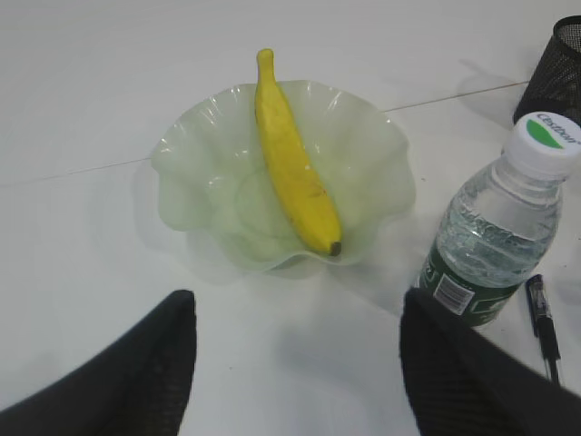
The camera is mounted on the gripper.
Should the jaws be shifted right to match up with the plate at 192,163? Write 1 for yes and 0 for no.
0
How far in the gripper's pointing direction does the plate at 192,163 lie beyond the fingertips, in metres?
0.283m
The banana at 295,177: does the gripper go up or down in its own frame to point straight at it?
down
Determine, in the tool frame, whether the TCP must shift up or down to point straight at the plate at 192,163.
down
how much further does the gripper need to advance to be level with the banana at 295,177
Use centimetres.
26.2cm
